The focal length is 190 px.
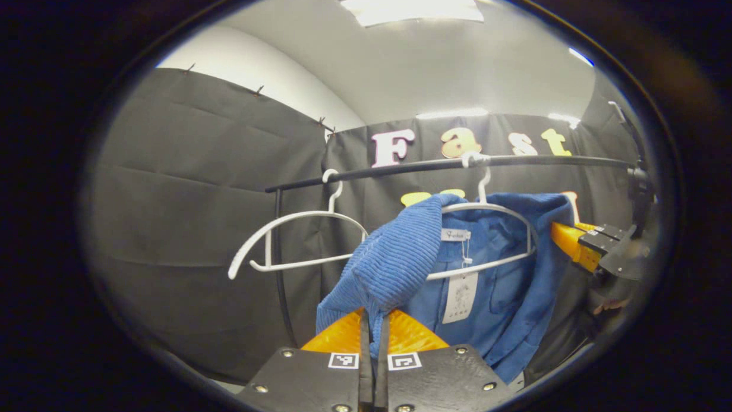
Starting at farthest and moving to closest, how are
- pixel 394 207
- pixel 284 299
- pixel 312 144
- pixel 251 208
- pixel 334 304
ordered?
pixel 312 144, pixel 394 207, pixel 251 208, pixel 284 299, pixel 334 304

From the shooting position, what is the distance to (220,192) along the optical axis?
25.80 inches

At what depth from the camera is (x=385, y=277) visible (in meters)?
0.118

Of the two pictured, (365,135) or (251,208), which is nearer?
(251,208)

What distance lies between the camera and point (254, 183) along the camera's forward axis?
31.73 inches

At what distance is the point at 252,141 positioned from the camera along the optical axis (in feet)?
2.651

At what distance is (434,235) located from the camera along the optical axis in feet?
0.468

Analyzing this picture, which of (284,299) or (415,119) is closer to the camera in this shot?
(284,299)

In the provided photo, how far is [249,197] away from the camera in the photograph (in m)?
0.777

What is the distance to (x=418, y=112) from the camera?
2.396 m

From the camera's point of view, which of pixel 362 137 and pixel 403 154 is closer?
pixel 403 154

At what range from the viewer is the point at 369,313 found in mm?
114

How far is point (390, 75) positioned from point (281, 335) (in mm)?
2727

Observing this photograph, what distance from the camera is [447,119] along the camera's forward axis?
3.294 ft

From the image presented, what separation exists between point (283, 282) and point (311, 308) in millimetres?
586

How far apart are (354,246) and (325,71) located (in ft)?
6.723

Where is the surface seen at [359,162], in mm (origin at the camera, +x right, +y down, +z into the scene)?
(-42, -299, 1125)

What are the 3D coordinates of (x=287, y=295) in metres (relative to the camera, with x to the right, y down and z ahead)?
(-0.393, 0.503, 0.795)

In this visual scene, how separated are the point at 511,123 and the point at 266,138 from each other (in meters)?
1.462

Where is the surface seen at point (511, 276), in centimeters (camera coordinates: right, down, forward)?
(24.0, 13.2, 22.4)

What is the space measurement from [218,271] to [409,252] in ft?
2.809

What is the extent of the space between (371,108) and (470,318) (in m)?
2.779

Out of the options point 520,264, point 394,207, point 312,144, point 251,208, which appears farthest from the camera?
point 312,144
